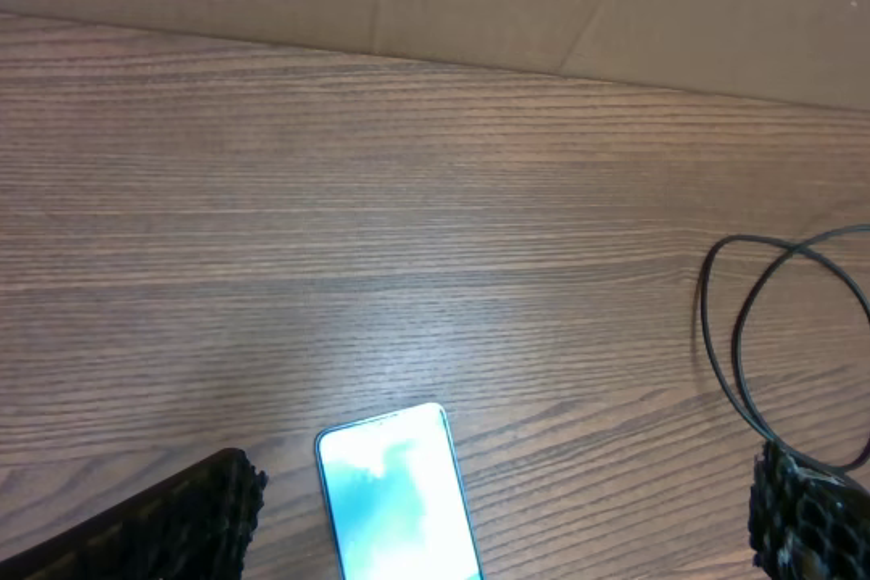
How far to the left or right of where the gripper is pointing is the phone?
Left 6.9 centimetres

Is the phone still farther away than 30 centimetres along the line the tool tip is pointing?
No

